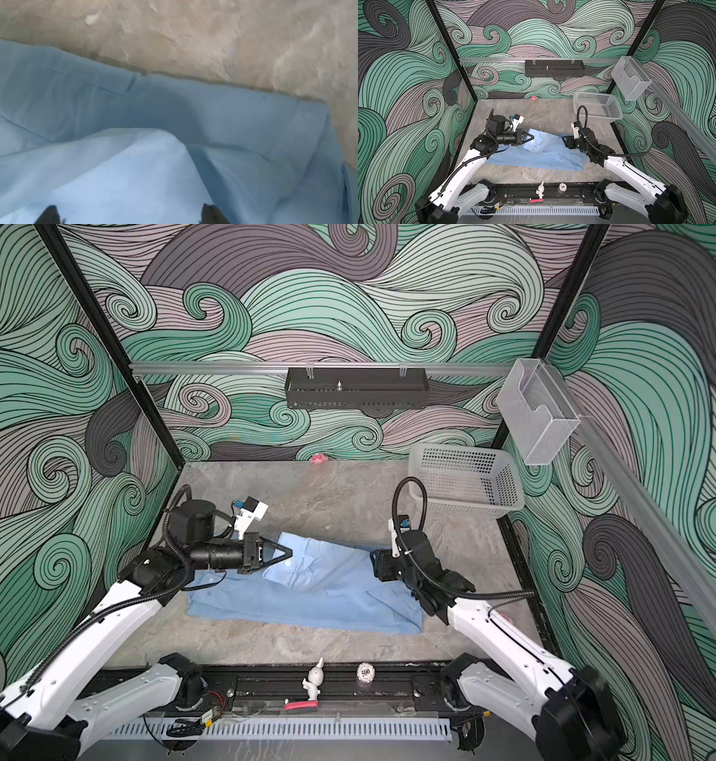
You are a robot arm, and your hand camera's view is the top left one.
| lens-to-point (312, 56) distance (centimetres) | 25.8 |
| point (97, 108) camera range (centimetres) | 24.4 |
| point (161, 70) observed depth (centimetres) | 27.3 |
